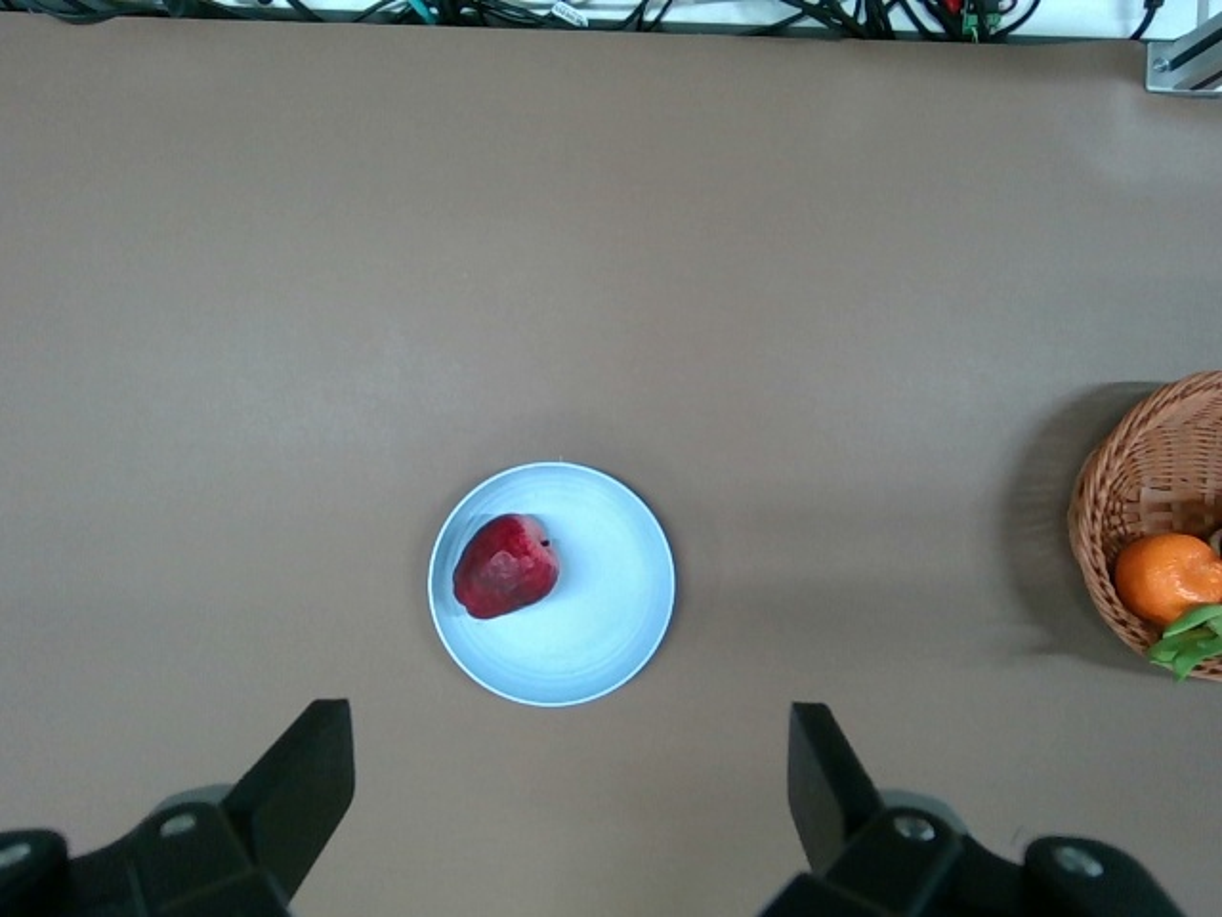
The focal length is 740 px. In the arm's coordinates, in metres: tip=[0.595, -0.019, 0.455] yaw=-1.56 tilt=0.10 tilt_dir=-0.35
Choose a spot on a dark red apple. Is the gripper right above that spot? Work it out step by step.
Dark red apple: at (506, 572)
Going straight down, the gripper lands at: (586, 547)
Error right in the image ≈ -0.058 m
Error up in the image ≈ -0.010 m
Image right, in the arm's axes = (cos(yaw), sin(yaw)) = (cos(-1.56), sin(-1.56)) = (0.011, -1.000)
Image up, in the arm's axes = (-sin(yaw), cos(yaw)) = (1.000, 0.011)
Move = error right * image right + error up * image up = -0.058 * (0.011, -1.000) + (-0.010) * (1.000, 0.011) = (-0.011, 0.058) m
New position = tip + move = (0.595, -0.019) + (-0.011, 0.058) = (0.584, 0.039) m
Distance to move = sqrt((-0.011)^2 + 0.058^2) = 0.059 m
Lined up (within 0.02 m)? 0.059 >= 0.02, so no
